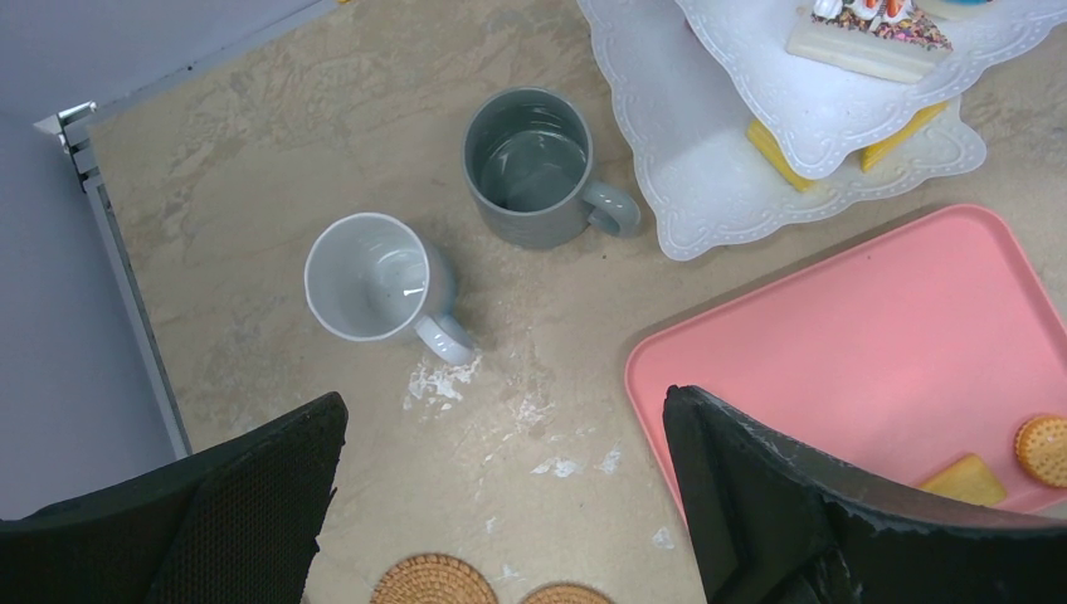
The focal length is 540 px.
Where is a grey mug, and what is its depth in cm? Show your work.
Position in the image: (520, 162)
Endpoints: (490, 99), (575, 236)
Size in pixels = √((575 − 490)² + (236 − 99)²) = 161 px
Physical size ≈ 11.5 cm
Distance = focal length × physical size ÷ size in pixels = 540 × 11.5 ÷ 161 = 38.6 cm
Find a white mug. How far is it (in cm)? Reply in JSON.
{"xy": [379, 282], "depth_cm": 44.2}
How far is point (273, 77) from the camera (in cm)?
47.5
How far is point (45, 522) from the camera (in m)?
0.066
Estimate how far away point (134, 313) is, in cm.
49.1
